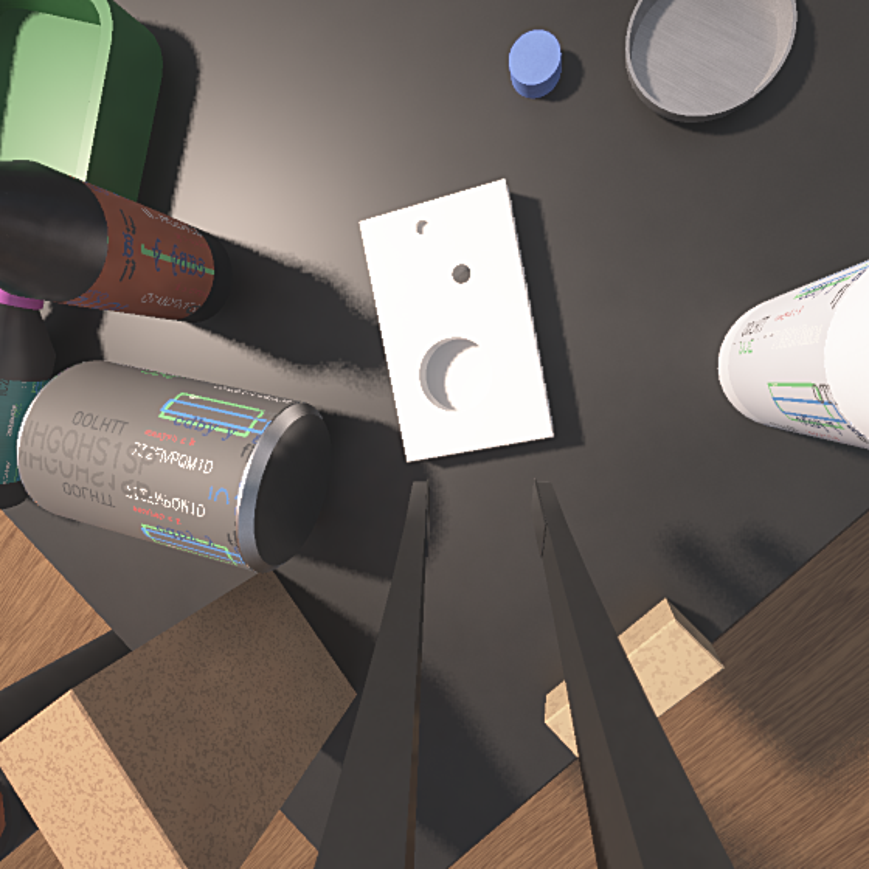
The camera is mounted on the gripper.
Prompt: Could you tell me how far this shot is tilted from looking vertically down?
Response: 15 deg.

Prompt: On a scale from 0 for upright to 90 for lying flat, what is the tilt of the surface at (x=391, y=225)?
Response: 90 deg.

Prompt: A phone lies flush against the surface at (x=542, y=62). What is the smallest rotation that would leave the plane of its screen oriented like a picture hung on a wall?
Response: 90 deg.

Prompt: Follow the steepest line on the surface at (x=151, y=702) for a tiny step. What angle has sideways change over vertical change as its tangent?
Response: 0 deg.

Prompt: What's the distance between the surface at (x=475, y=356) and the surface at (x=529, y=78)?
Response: 4 inches.

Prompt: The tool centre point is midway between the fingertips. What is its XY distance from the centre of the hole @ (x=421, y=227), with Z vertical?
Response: 4 inches.

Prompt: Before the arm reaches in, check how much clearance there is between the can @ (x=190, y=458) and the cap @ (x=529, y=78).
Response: 6 inches.

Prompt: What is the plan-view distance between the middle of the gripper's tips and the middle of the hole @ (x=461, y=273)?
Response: 3 inches.

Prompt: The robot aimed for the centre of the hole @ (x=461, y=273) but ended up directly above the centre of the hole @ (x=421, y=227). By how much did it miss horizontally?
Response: 1 inch.

